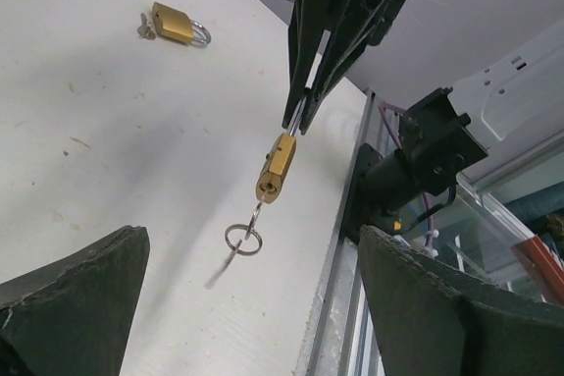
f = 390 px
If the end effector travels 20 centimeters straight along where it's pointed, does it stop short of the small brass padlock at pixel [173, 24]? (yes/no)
Yes
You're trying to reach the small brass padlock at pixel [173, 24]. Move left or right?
Left
